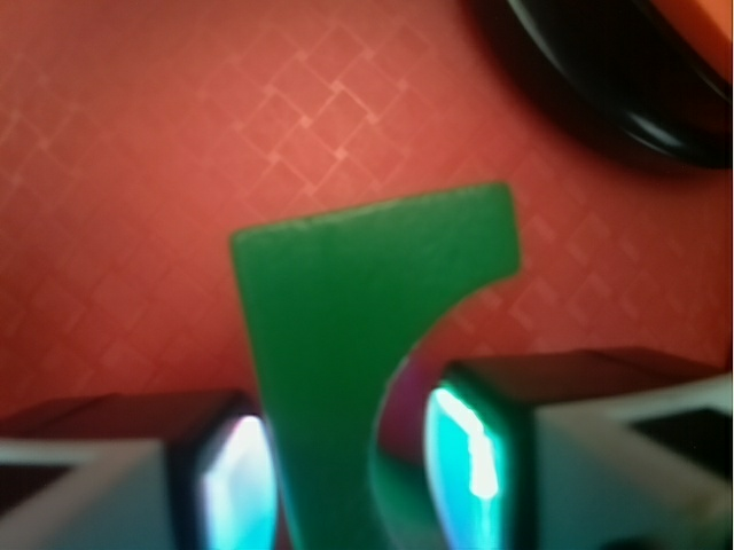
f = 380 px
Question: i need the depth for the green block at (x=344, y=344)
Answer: 2.6 inches, roughly.

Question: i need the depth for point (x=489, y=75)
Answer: 2.7 inches, roughly.

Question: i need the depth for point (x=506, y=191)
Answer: 2.7 inches, roughly.

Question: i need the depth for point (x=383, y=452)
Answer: 2.6 inches, roughly.

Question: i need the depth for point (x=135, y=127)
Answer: 2.5 inches, roughly.

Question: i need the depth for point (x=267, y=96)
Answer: 2.5 inches, roughly.

